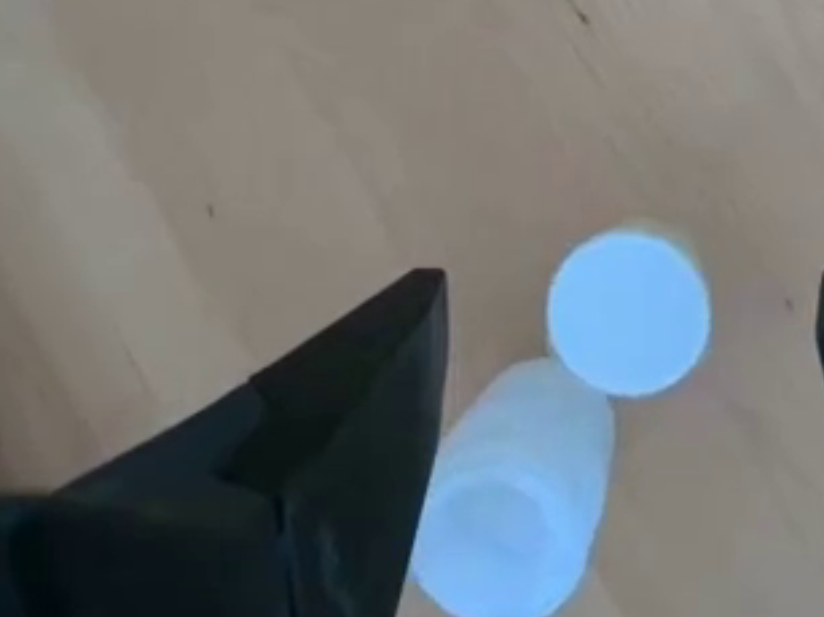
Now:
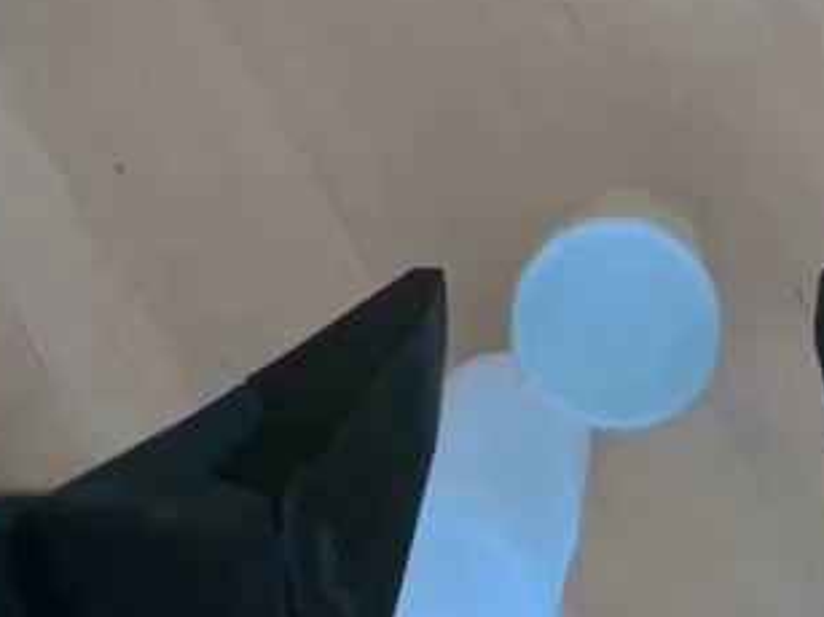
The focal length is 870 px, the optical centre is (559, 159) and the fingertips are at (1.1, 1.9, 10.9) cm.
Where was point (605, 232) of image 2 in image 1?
[615, 242]
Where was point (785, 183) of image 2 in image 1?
[769, 203]
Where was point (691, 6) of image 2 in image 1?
[689, 65]
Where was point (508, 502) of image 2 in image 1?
[541, 467]
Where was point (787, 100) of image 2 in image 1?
[769, 135]
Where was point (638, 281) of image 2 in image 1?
[643, 280]
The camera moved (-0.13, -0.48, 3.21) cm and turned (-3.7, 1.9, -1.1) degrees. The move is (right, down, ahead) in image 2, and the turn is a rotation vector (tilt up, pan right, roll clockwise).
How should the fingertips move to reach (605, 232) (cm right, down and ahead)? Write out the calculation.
Match in image 1: (615, 242)
Lens distortion: small
With the camera's turn undone = (615, 242) rotated by (3.7, -1.9, 1.1) degrees = (585, 186)
Shift in y = 186 - 232 = -46 px
Pixels from centre = 186 - 159 = 27 px
Depth = (focal length · move down - pixels from centre · move ahead) / shift = (870 · (-0.48) - 27 · 3.21) / (-46) = (-417.6 - 86.67) / (-46) = -504.27 / (-46) = 11.0 cm
Right of the camera = (x - centre x) · depth / focal length = (605 - 559) · 11.0 / 870 = 0.6 cm
Down from the camera = (y - centre y) · depth / focal length = (232 - 159) · 11.0 / 870 = 0.9 cm
Offset = (right, down, depth) - fingertips = (0.6, 0.9, 11.0) - (1.1, 1.9, 10.9) = (-0.5, -1.0, 0.1) cm
If I closed now, would that point be between the fingertips? yes
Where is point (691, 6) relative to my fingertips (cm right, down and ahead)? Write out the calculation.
Match in image 1: (689, 65)
Lens distortion: small
With the camera's turn undone = (689, 65) rotated by (3.7, -1.9, 1.1) degrees = (663, 10)
Shift in x = 663 - 691 = -28 px
Pixels from centre = 663 - 559 = 104 px
Depth = (focal length · move right - pixels from centre · move ahead) / shift = (870 · (-0.13) - 104 · 3.21) / (-28) = (-113.1 - 333.84) / (-28) = -446.94 / (-28) = 16.0 cm
Right of the camera = (x - centre x) · depth / focal length = (691 - 559) · 16.0 / 870 = 2.4 cm
Down from the camera = (y - centre y) · depth / focal length = (6 - 159) · 16.0 / 870 = -2.8 cm
Offset = (right, down, depth) - fingertips = (2.4, -2.8, 16.0) - (1.1, 1.9, 10.9) = (1.3, -4.7, 5.1) cm
If I closed now, would that point be between the fingertips? no
